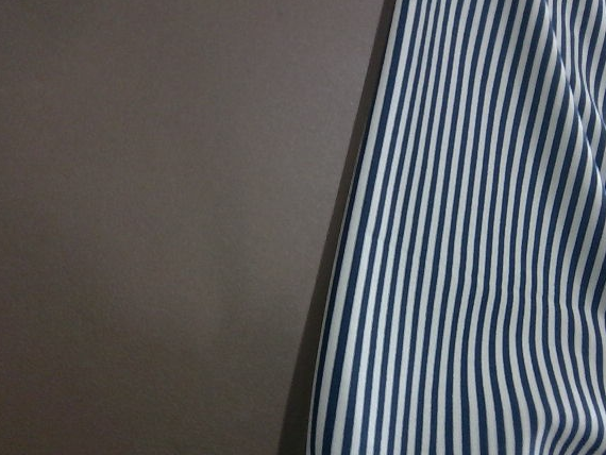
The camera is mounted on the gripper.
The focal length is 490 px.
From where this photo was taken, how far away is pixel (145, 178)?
Approximately 164 millimeters.
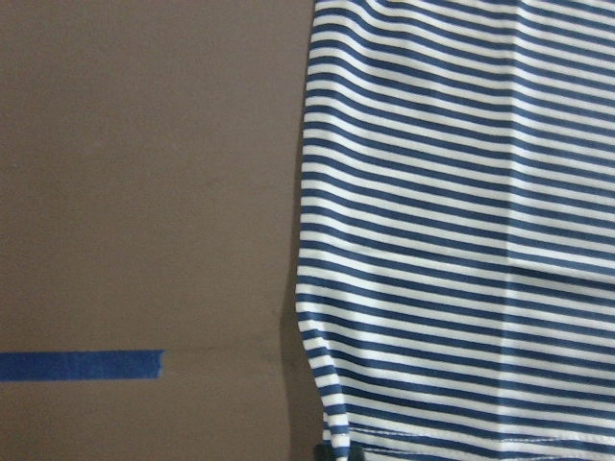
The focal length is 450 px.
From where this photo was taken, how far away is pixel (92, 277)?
Approximately 161 millimeters.
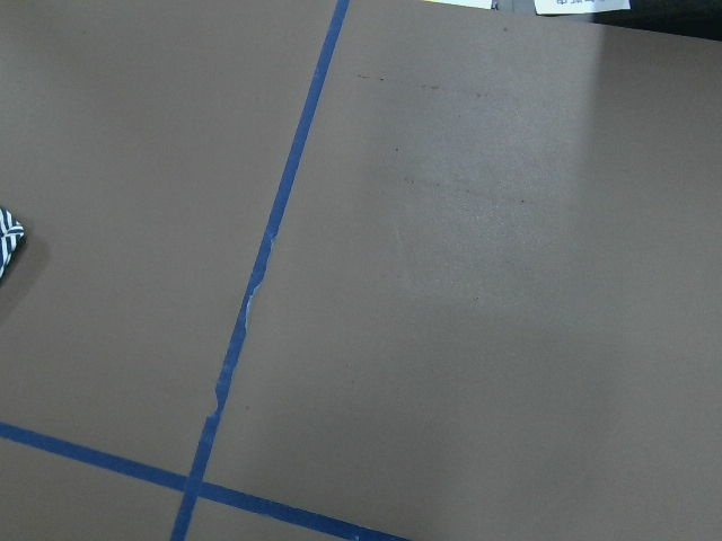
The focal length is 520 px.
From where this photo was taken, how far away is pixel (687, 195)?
Approximately 369 millimeters.
